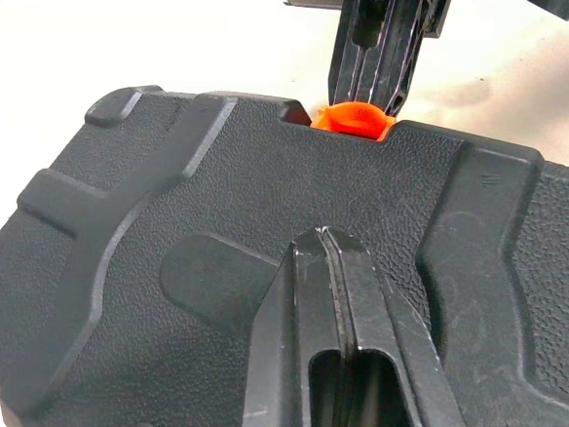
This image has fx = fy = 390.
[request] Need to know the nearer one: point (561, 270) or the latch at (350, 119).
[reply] Point (561, 270)
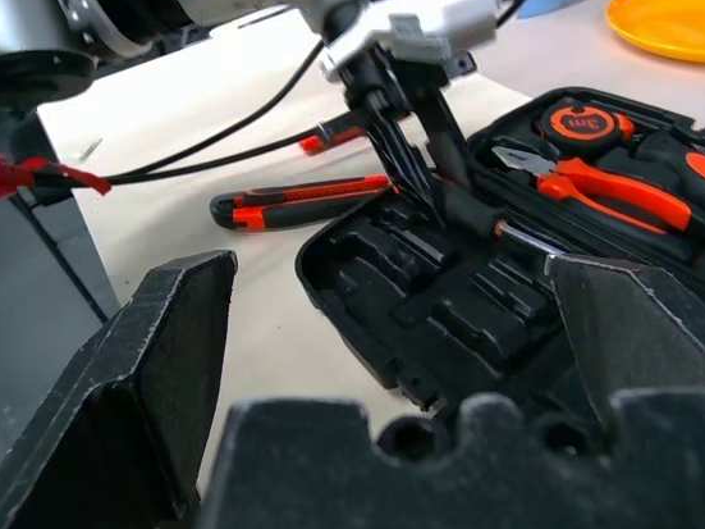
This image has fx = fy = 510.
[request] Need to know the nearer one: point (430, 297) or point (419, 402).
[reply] Point (419, 402)
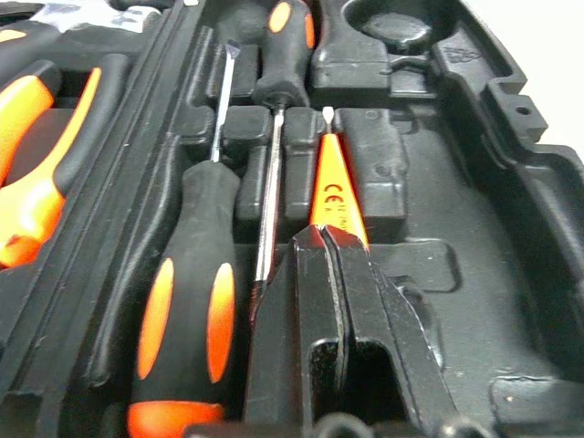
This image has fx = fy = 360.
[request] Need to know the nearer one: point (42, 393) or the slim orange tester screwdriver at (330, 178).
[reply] Point (42, 393)
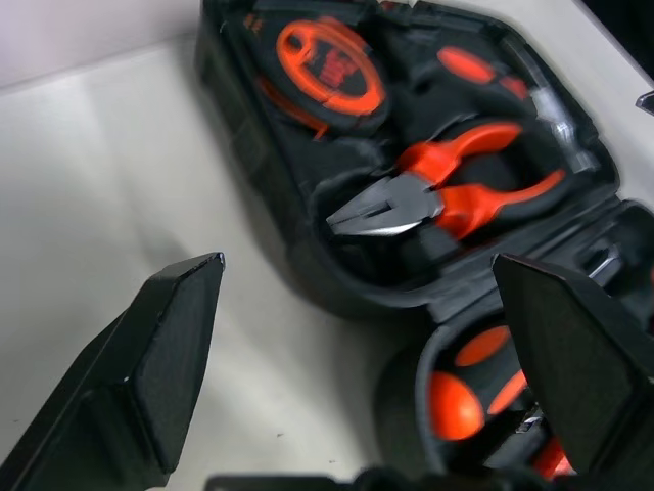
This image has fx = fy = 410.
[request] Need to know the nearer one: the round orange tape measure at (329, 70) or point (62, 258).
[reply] Point (62, 258)
